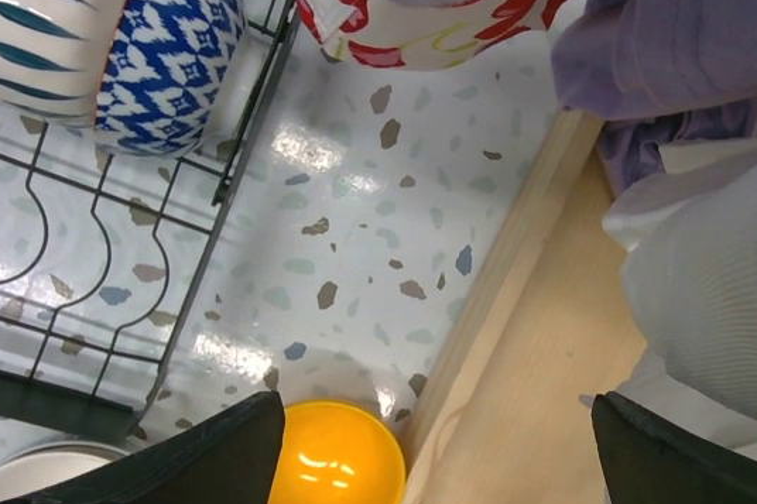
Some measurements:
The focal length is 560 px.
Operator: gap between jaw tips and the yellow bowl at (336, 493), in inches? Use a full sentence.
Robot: Right now, the yellow bowl at (336, 493) is 10.7 inches from the gripper tips.
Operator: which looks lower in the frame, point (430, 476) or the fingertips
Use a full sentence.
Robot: Point (430, 476) is lower in the frame.
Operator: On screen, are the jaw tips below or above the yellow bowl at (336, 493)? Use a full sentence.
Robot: The jaw tips appear above the yellow bowl at (336, 493) in the shot.
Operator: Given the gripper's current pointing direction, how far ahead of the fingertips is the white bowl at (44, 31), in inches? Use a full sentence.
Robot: Along where the gripper points, the separation between its tips and the white bowl at (44, 31) is 6.3 inches.
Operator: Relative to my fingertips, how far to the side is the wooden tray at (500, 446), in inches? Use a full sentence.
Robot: The sideways correction needed to align the end effector with the wooden tray at (500, 446) is 1.9 inches to the right.
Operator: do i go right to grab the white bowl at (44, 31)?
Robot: no
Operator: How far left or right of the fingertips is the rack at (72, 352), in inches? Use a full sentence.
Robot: To be in line with the rack at (72, 352), the fingertips should slide 9.4 inches to the left.
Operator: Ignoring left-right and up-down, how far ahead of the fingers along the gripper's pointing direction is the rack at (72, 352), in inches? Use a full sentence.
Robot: Only counting the approach direction, the rack at (72, 352) is forward of the fingertip plane by 5.3 inches.
